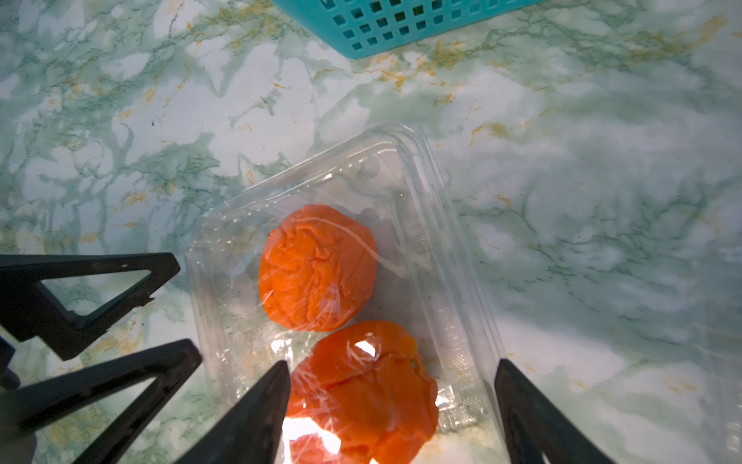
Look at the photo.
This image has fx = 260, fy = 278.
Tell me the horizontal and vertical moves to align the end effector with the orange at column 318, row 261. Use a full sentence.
Along its own axes, the gripper should go toward the orange at column 318, row 261 by 35 mm left and 13 mm up.

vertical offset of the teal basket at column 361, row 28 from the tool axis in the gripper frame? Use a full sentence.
Measured in the wrist cam image, the teal basket's vertical distance from the end effector's aim line is 119 mm up.

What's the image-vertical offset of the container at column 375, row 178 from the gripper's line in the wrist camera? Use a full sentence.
Viewed through the wrist-mounted camera, the container at column 375, row 178 is displaced vertically from the gripper's boresight by 35 mm up.

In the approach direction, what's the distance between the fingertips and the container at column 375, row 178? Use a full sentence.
The along-axis distance from the fingertips to the container at column 375, row 178 works out to 117 mm.

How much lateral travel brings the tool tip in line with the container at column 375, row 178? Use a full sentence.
The side offset from the fingertips to the container at column 375, row 178 works out to 8 mm left.

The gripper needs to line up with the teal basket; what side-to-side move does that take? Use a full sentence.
Relative to the jaws, the side-to-side position of the teal basket is 16 mm left.

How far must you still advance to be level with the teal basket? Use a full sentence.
The approach-axis offset between the TCP and the teal basket is 131 mm.

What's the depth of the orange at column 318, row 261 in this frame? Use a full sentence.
The z-distance from the camera to the orange at column 318, row 261 is 134 mm.

